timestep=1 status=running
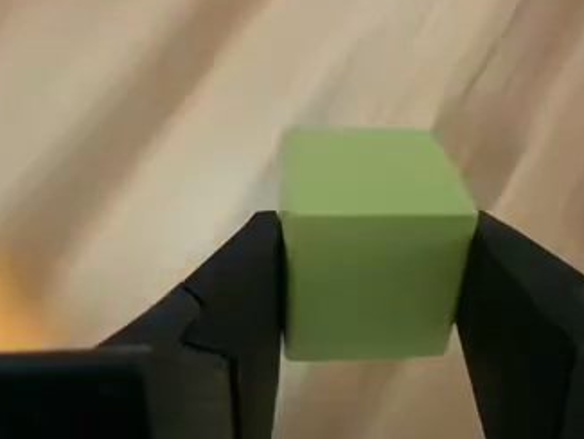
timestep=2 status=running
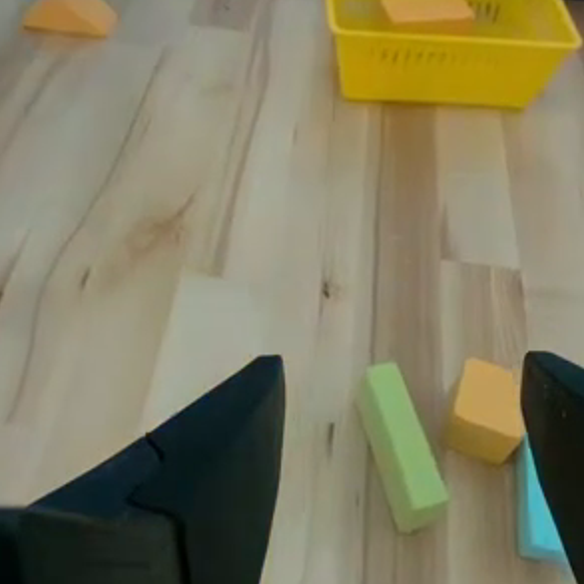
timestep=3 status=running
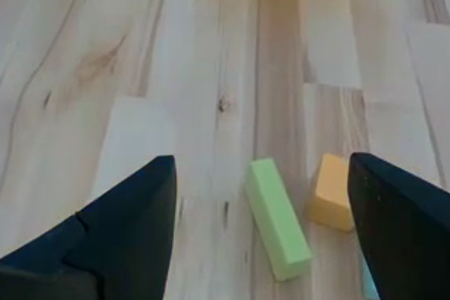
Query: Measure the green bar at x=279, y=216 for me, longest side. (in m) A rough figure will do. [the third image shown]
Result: 0.06
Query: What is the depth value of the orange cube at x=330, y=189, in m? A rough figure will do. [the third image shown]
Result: 0.26
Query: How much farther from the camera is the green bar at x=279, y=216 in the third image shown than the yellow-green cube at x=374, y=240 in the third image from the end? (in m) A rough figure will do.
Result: 0.16
